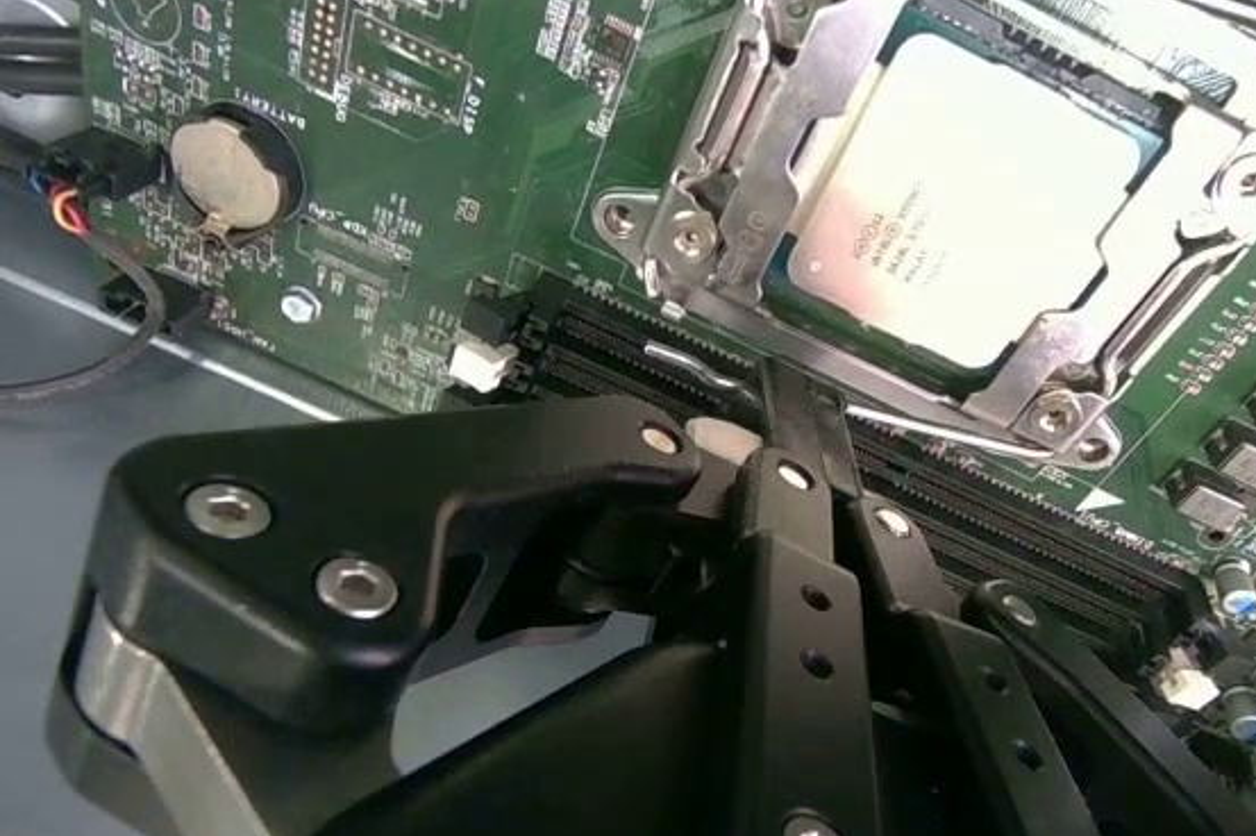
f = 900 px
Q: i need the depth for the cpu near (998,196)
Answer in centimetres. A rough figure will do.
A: The depth is 13 centimetres.
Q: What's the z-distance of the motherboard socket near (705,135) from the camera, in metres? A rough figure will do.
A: 0.14 metres from the camera.
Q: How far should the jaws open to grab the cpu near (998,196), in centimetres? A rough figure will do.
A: I'd put it at 4 centimetres.
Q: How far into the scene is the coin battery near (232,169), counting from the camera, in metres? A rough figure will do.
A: 0.16 metres from the camera.
